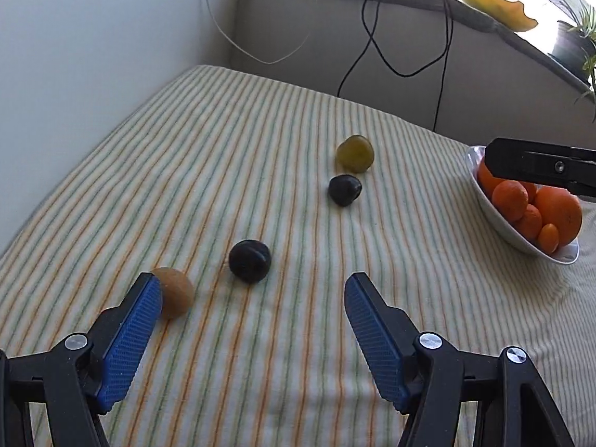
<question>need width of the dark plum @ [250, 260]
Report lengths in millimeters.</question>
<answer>~25 mm</answer>
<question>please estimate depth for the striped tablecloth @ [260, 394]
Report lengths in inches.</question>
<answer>~5.2 in</answer>
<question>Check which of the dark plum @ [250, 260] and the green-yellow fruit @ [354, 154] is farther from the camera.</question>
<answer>the green-yellow fruit</answer>
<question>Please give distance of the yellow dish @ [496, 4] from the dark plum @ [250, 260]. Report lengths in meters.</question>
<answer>~0.637 m</answer>
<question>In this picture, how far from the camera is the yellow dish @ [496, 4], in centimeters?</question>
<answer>~38.6 cm</answer>
